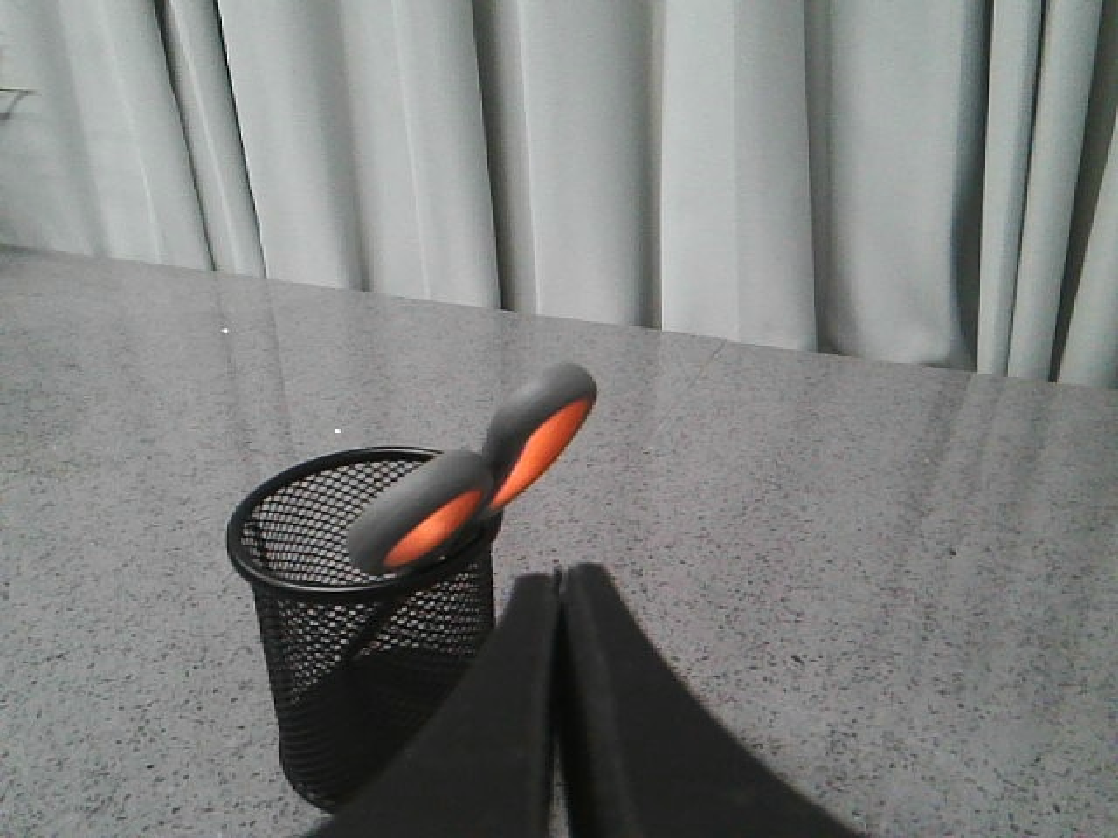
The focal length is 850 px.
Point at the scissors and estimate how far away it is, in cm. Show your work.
Position in the image: (406, 531)
Edges: (358, 566), (595, 386)
Size in the image = √((595 − 358)² + (566 − 386)²) = 298 px
Real size ≈ 7.3 cm
Depth = focal length × real size ÷ size in the image = 850 × 7.3 ÷ 298 = 20.8 cm
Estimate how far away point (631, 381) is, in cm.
61.9
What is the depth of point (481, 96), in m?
0.727
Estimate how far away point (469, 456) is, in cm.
20.9
